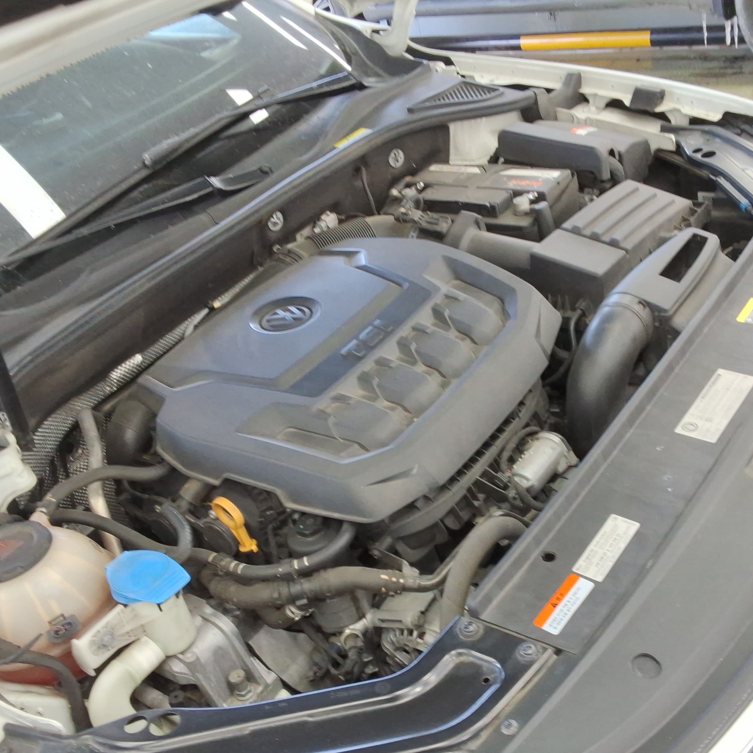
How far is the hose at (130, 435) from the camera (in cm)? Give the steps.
Edge pixels: (130, 399), (130, 465)
Actual size ≈ 8.9 cm
Size in pixels = 465 − 399 = 66 px
Focal length ≈ 960 px
Distance from the camera = focal length × actual size / size in pixels = 960 × 8.9 / 66 = 129.5 cm
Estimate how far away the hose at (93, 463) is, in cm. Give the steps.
Edge pixels: (86, 407), (113, 556)
Actual size ≈ 19.3 cm
Size in pixels = √((113 − 86)² + (556 − 407)²) = 151 px
Distance from the camera = focal length × actual size / size in pixels = 960 × 19.3 / 151 = 122.7 cm
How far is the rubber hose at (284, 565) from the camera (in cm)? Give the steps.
Edge pixels: (207, 563), (355, 528)
Actual size ≈ 18.4 cm
Size in pixels = √((355 − 207)² + (563 − 528)²) = 152 px
Distance from the camera = focal length × actual size / size in pixels = 960 × 18.4 / 152 = 116.2 cm
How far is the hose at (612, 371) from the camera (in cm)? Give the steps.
Edge pixels: (637, 297), (570, 442)
Actual size ≈ 20.4 cm
Size in pixels = √((637 − 570)² + (442 − 297)²) = 160 px
Distance from the camera = focal length × actual size / size in pixels = 960 × 20.4 / 160 = 122.4 cm
